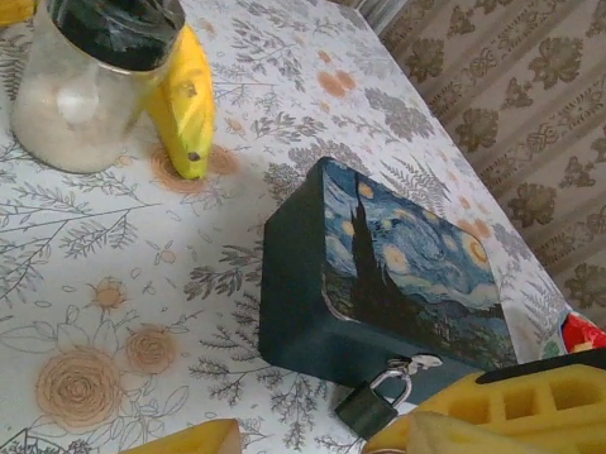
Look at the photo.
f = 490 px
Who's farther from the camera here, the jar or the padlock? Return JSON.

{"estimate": "padlock"}

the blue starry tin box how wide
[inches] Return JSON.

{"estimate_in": 7.3}

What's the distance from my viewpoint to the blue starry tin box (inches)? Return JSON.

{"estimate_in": 11.8}

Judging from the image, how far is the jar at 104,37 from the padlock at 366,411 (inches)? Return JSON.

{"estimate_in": 10.0}

